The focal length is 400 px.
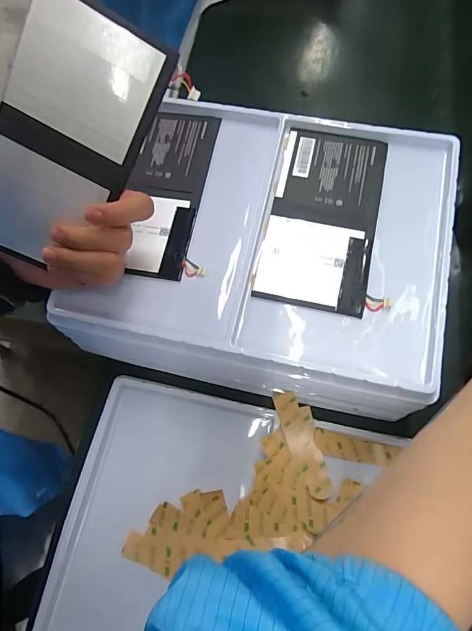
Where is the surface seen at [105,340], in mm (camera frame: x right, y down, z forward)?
(-114, 23, 347)

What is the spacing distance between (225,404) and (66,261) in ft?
0.610

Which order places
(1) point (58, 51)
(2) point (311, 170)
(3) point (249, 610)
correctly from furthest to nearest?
(2) point (311, 170) → (1) point (58, 51) → (3) point (249, 610)

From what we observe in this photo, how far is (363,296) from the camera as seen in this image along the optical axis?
0.333m

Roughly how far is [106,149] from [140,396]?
0.224 metres

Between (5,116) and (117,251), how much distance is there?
0.363 feet

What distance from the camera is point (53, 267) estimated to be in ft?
0.980

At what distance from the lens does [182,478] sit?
15.37 inches

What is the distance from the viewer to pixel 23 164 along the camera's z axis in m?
0.279

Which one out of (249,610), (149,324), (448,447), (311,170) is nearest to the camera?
(249,610)

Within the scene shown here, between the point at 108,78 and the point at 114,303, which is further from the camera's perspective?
the point at 114,303

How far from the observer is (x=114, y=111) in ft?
0.899

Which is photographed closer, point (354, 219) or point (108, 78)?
point (108, 78)

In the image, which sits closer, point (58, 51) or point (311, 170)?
point (58, 51)

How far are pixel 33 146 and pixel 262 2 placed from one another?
0.535 meters

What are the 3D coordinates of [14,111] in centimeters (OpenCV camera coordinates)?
(-14.7, -13.4, 26.6)

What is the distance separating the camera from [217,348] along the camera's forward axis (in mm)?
315

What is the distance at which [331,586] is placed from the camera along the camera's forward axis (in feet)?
0.576

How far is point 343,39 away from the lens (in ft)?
2.144

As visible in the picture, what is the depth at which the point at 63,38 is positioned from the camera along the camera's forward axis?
0.257m

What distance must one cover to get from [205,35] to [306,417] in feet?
1.986

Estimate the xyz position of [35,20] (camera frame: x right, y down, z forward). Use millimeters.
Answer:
(-125, -183, 252)

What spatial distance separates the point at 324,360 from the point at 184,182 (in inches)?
8.04
